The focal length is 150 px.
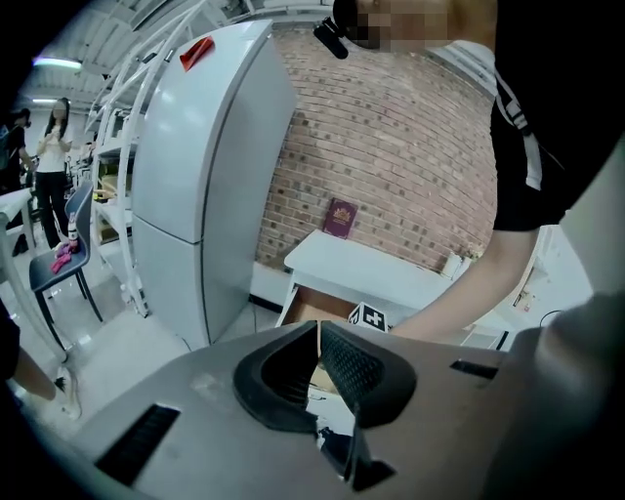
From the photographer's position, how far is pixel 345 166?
2.582ft

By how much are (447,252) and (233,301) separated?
147.5cm

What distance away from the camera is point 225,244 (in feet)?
1.889

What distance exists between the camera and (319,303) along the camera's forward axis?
542mm

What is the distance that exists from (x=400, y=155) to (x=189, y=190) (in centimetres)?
103.5

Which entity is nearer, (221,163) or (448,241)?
(221,163)

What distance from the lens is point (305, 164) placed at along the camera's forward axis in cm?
81.0

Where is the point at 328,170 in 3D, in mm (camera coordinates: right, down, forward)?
(85, -463, 806)

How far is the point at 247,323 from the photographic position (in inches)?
35.65

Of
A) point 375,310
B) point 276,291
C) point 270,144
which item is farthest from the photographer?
point 276,291

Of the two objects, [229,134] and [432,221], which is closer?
[229,134]

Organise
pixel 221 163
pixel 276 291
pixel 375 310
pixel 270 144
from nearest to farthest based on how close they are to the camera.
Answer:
1. pixel 375 310
2. pixel 221 163
3. pixel 270 144
4. pixel 276 291

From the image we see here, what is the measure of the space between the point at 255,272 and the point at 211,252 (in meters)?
0.557

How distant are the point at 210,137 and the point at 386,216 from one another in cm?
91.1

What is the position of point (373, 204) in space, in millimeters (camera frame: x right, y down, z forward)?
(355, -266, 828)

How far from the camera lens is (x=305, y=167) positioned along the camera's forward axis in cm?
81.6

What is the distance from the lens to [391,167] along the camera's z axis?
750 millimetres

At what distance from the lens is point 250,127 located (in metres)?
0.430

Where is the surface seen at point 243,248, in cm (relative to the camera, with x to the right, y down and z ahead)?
(-38.4, -0.2, 75.8)

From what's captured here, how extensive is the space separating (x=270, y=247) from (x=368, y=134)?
95.0 centimetres

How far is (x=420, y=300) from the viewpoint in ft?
1.368

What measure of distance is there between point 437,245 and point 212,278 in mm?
1310

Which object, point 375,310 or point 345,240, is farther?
point 345,240
